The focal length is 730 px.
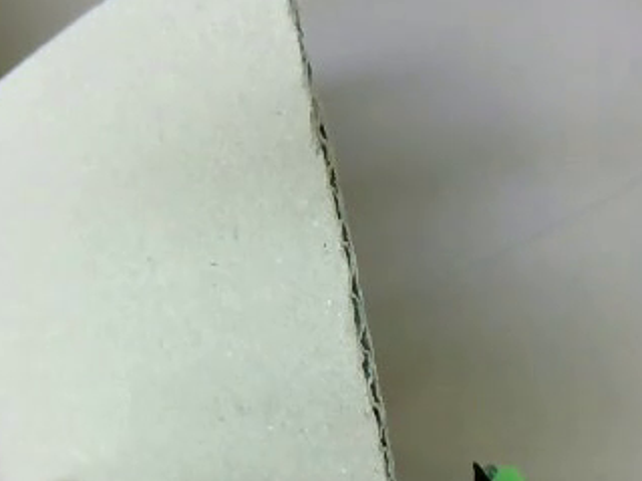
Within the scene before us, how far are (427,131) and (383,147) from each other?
1.7 centimetres

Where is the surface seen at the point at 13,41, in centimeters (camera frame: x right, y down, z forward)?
(-12.3, -8.4, 27.5)

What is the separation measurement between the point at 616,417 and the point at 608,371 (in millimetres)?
18

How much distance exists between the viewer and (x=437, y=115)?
10.33 inches

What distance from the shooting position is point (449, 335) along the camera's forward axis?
10.35 inches

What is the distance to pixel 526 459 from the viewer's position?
0.261m

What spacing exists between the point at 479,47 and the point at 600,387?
5.20 inches

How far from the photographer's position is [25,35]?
274 millimetres

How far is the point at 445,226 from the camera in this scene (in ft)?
0.861

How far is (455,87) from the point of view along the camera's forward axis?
26.2 cm

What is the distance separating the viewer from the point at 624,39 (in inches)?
10.07

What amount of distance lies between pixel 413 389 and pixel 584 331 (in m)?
0.067

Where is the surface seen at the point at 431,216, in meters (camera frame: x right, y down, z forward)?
(0.040, -0.009, 0.263)

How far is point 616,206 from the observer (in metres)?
0.257

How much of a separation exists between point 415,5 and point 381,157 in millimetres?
59

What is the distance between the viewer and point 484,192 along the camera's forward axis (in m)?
0.261

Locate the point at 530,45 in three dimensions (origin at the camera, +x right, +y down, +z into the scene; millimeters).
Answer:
(78, -73, 259)

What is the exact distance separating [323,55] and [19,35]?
0.123m
